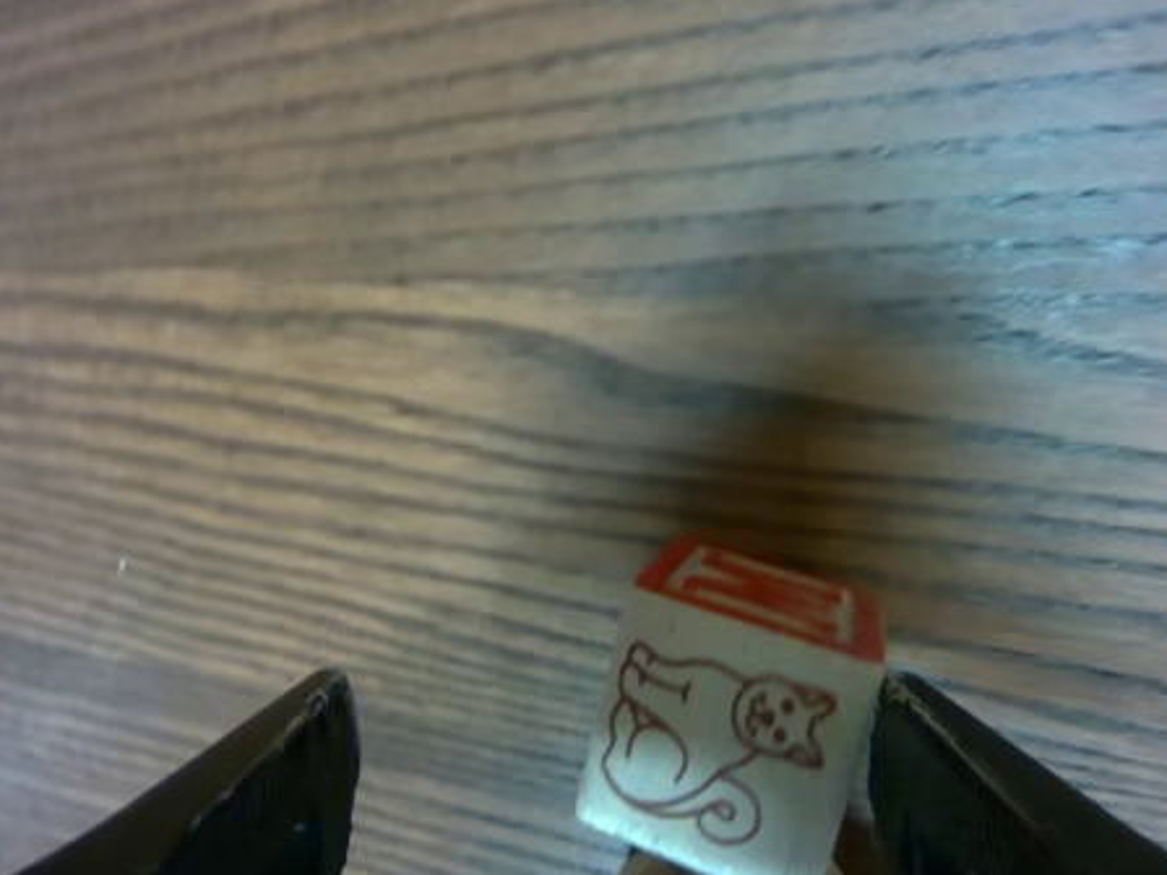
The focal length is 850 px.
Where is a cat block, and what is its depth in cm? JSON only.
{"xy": [725, 766], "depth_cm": 9.6}
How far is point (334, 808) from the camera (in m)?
0.088
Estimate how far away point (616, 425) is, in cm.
12.9
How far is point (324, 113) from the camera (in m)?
0.141
